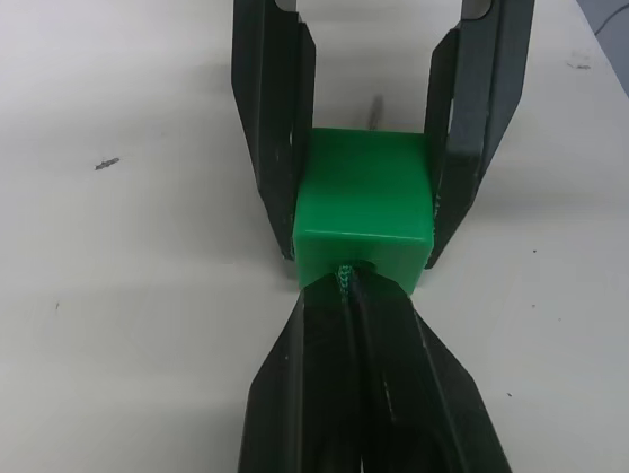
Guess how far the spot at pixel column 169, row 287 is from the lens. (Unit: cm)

11.0 cm

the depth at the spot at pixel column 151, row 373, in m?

0.099 m

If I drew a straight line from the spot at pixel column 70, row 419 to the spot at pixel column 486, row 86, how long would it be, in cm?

11.0 cm

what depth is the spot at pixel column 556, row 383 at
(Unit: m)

0.096 m

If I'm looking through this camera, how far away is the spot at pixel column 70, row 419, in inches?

3.7 in

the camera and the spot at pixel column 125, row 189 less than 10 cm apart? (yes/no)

No

